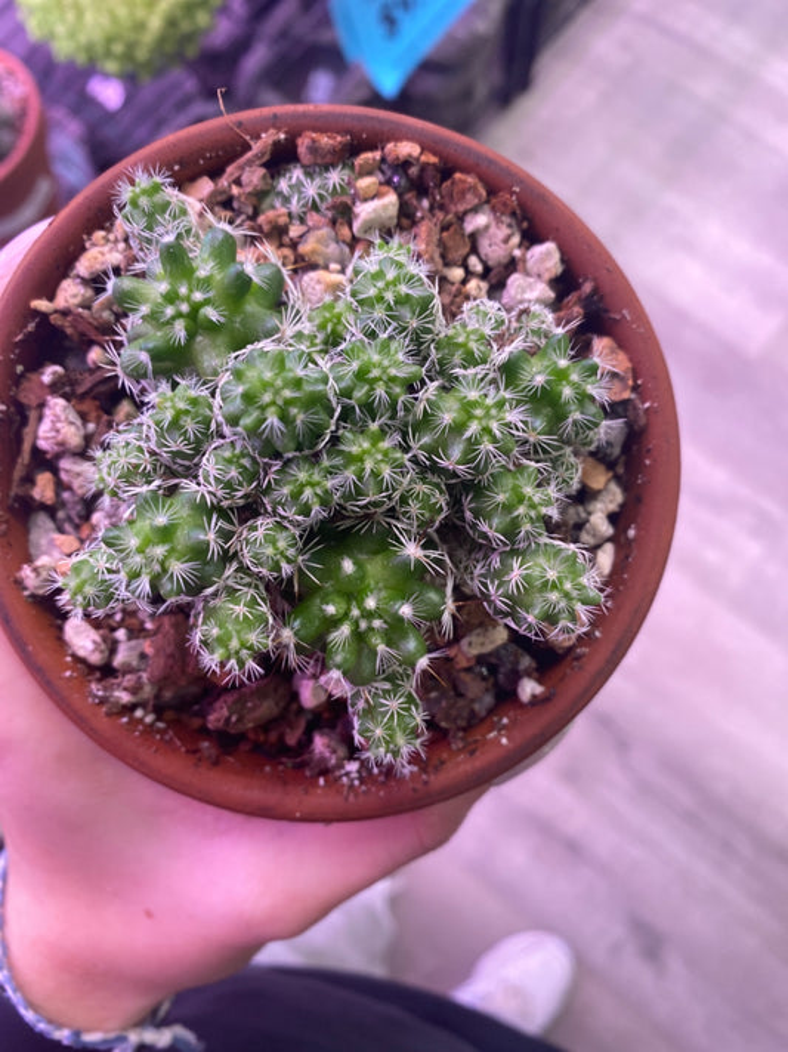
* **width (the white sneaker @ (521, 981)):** 10 cm
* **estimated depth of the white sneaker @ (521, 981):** 126 cm
